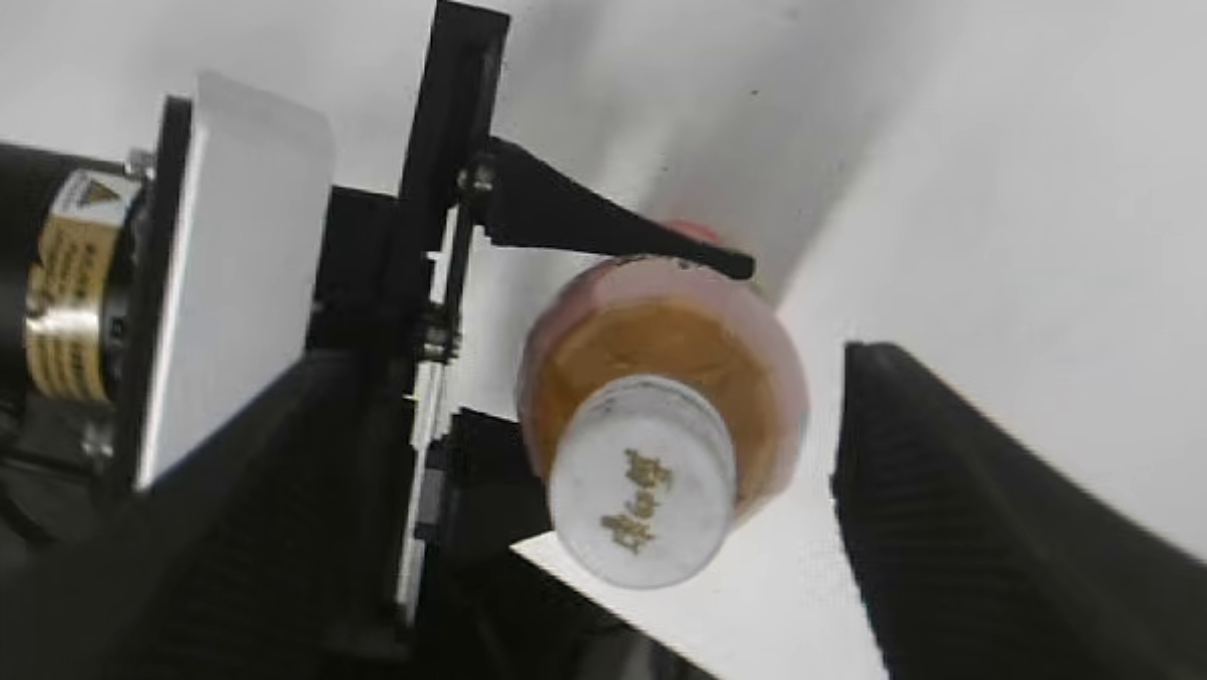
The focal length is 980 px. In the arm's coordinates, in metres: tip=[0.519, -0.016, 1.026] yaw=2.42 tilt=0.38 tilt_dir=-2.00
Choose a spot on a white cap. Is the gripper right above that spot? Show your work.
White cap: pixel (642, 467)
Going straight down, the gripper lands at: (638, 315)
Error right in the picture ~ 0.003 m
Error up in the picture ~ -0.017 m
Picture right, in the arm's axes = (cos(yaw), sin(yaw)) = (cos(2.42), sin(2.42)) = (-0.751, 0.661)
Picture up, in the arm's axes = (-sin(yaw), cos(yaw)) = (-0.661, -0.751)
Move = error right * picture right + error up * picture up = 0.003 * (-0.751, 0.661) + (-0.017) * (-0.661, -0.751) = (0.009, 0.015) m
Target = tip + move = (0.519, -0.016) + (0.009, 0.015) = (0.528, -0.001) m
Length of the move = sqrt(0.009**2 + 0.015**2) = 0.017 m
Lined up (within 0.02 m)? 0.017 < 0.02, so yes
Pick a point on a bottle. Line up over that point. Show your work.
Bottle: pixel (660, 391)
Going straight down, the gripper lands at: (638, 315)
Error right in the picture ~ 0.006 m
Error up in the picture ~ -0.007 m
Picture right, in the arm's axes = (cos(yaw), sin(yaw)) = (cos(2.42), sin(2.42)) = (-0.751, 0.661)
Picture up, in the arm's axes = (-sin(yaw), cos(yaw)) = (-0.661, -0.751)
Move = error right * picture right + error up * picture up = 0.006 * (-0.751, 0.661) + (-0.007) * (-0.661, -0.751) = (0.000, 0.009) m
Target = tip + move = (0.519, -0.016) + (0.000, 0.009) = (0.519, -0.007) m
Length of the move = sqrt(0.000**2 + 0.009**2) = 0.009 m
Lined up before the move (within 0.02 m)? 0.009 < 0.02, so yes
